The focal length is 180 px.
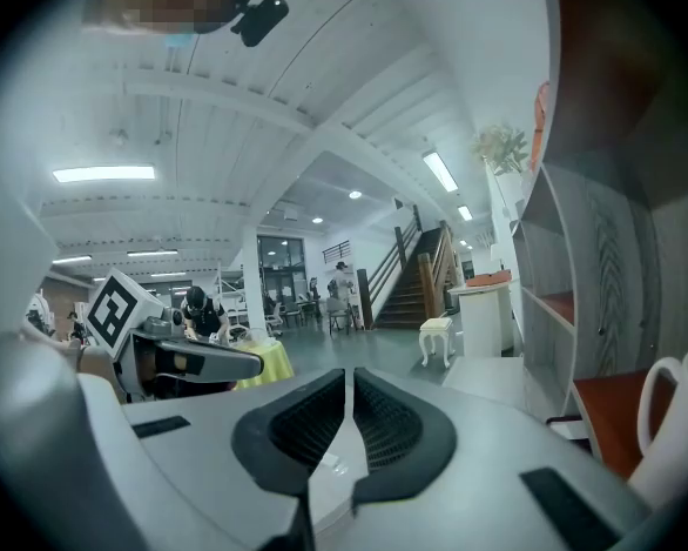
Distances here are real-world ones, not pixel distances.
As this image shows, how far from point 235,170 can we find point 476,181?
3.930 meters

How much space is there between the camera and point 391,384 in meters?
0.077

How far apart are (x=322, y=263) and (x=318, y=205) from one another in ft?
4.143

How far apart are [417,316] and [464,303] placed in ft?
6.461

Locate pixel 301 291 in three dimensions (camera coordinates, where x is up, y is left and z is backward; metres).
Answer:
(-0.365, 0.962, -3.907)

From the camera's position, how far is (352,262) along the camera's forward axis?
3718 millimetres

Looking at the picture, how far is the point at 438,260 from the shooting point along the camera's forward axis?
329.4cm

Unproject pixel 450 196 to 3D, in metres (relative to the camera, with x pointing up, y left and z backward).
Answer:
(1.696, -2.234, -3.247)

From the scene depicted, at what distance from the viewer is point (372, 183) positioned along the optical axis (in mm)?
2833

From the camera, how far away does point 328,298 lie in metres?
3.821

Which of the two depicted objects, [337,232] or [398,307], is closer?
[398,307]

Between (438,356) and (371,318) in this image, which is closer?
(438,356)

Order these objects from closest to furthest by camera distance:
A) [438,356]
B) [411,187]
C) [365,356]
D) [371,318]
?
1. [438,356]
2. [365,356]
3. [411,187]
4. [371,318]

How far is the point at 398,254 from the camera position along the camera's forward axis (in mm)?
3736

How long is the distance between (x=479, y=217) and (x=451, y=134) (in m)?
2.611

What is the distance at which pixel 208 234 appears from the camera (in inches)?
135.62

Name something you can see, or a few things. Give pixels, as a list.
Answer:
- cup [685,420]
- shelf [600,266]

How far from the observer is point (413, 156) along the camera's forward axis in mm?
2172
